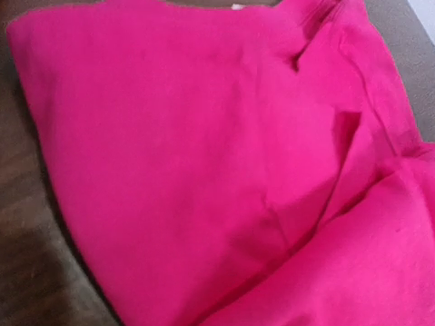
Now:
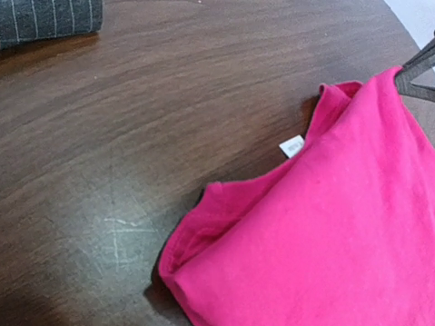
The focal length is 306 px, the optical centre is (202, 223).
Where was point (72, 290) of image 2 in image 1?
out of view
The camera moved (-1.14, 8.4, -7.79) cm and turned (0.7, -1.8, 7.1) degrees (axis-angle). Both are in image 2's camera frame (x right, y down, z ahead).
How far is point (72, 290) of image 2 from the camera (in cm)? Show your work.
Match in image 1: out of view, so can't triangulate
Estimated depth ~ 13.0 cm
